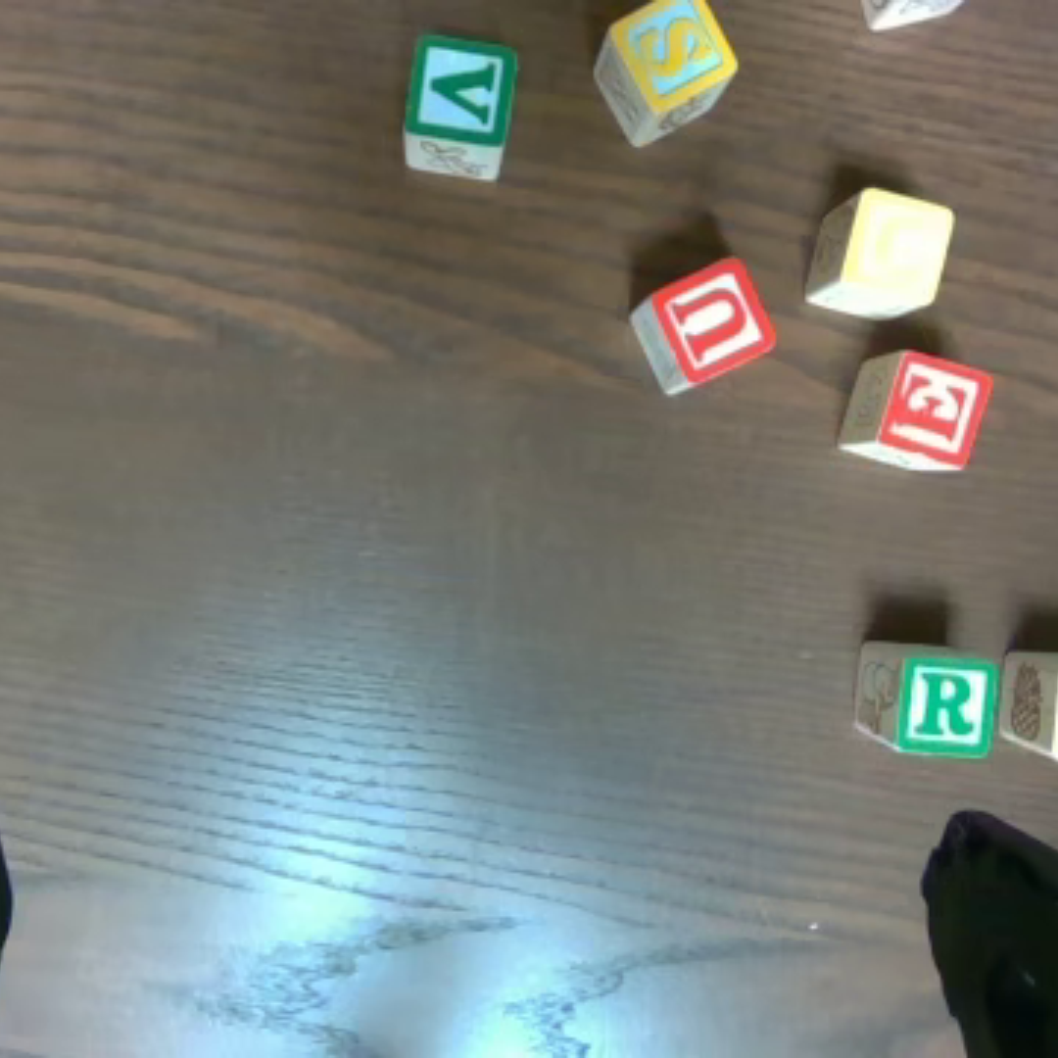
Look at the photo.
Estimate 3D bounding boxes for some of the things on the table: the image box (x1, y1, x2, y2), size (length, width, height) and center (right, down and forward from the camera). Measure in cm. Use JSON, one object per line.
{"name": "wooden letter block", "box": [403, 35, 517, 179], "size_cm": [3.2, 3.0, 3.1], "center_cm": [-2.1, -12.7, 29.4]}
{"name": "wooden letter block", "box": [632, 259, 776, 394], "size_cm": [3.3, 3.0, 3.1], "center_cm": [5.2, -6.1, 30.3]}
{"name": "wooden letter block", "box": [808, 188, 955, 320], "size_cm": [3.4, 3.2, 3.2], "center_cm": [10.7, -8.3, 30.8]}
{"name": "wooden letter block", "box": [838, 353, 993, 470], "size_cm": [3.3, 3.2, 3.1], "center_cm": [11.9, -3.5, 31.1]}
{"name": "wooden letter block", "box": [855, 641, 999, 758], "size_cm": [3.2, 3.1, 3.1], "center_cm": [12.5, 5.2, 31.4]}

